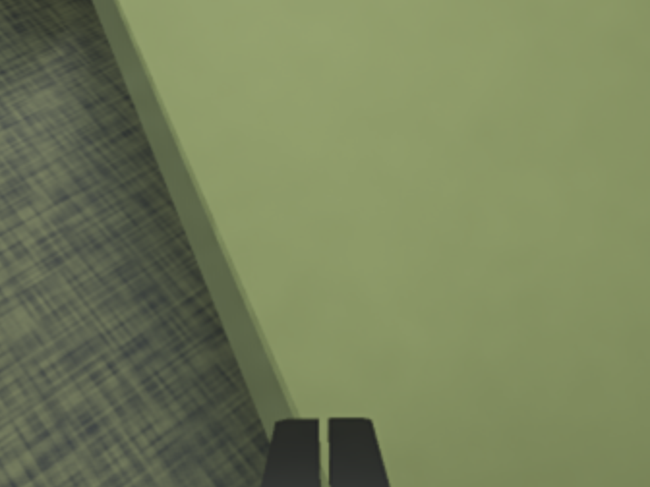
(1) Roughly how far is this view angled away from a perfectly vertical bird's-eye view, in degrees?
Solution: 37
